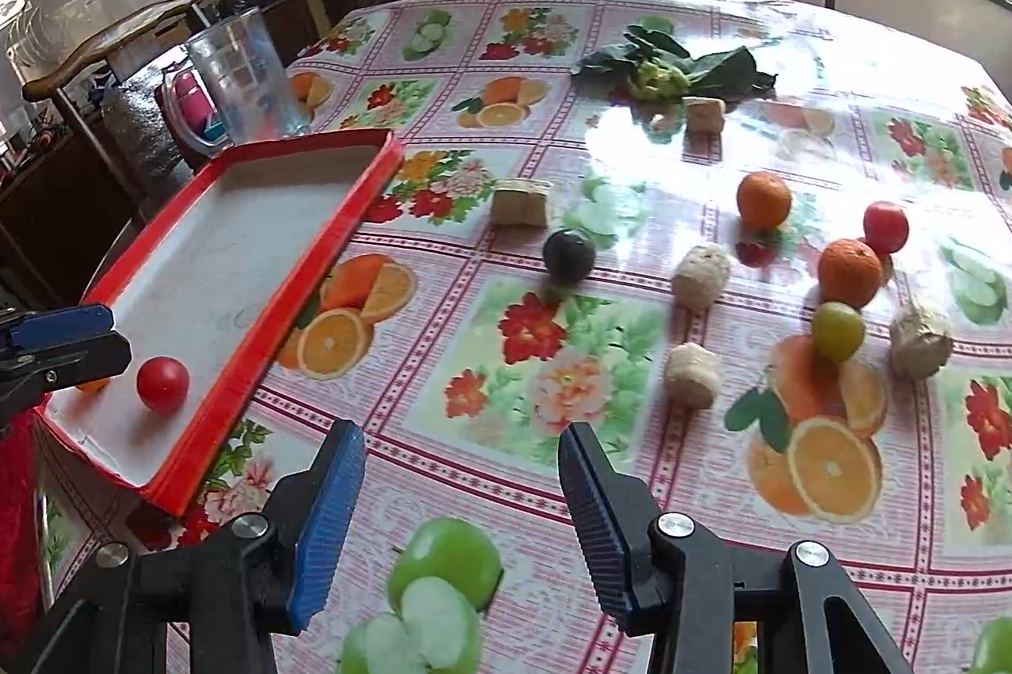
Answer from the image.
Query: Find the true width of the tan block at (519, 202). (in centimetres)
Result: Roughly 3.3 centimetres.
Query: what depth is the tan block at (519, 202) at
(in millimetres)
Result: Its depth is about 272 millimetres.
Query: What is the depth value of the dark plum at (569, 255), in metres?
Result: Estimated at 0.236 metres.
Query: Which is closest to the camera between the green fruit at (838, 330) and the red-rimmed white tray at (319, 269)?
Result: The green fruit.
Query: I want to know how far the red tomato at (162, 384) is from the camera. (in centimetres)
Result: Around 23.1 centimetres.
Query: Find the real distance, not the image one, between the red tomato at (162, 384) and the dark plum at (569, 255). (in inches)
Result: Close to 9.0 inches.
